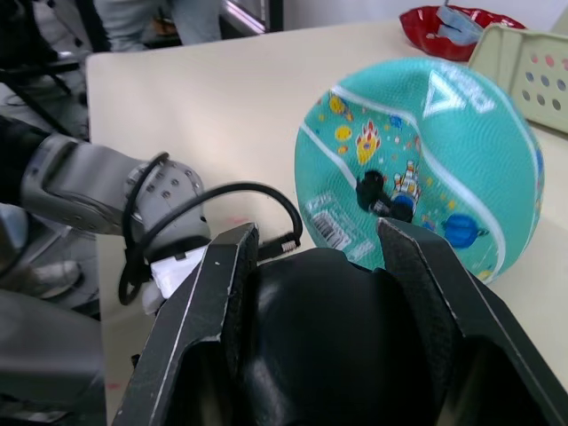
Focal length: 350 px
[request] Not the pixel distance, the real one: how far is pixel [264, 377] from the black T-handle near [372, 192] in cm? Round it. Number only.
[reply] 18
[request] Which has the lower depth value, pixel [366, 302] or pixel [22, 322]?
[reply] pixel [366, 302]
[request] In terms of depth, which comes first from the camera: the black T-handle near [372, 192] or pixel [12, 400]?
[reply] black T-handle near [372, 192]
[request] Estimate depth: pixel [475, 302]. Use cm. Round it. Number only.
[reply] 6
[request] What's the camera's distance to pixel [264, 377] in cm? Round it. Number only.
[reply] 6
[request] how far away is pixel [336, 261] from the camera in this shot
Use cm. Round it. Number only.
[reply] 8
